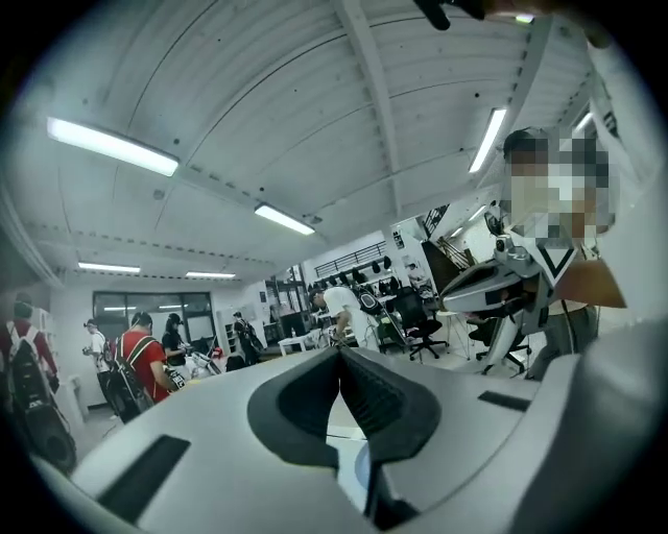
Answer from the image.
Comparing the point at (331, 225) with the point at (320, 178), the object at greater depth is the point at (331, 225).
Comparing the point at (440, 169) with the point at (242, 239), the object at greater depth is the point at (242, 239).
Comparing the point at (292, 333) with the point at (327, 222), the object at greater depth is the point at (327, 222).
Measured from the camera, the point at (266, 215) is 6.2 ft away.
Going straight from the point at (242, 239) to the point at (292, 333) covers 7.1 ft.
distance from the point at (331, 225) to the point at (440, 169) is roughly 8.4 ft
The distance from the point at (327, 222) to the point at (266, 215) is 5.5 ft.
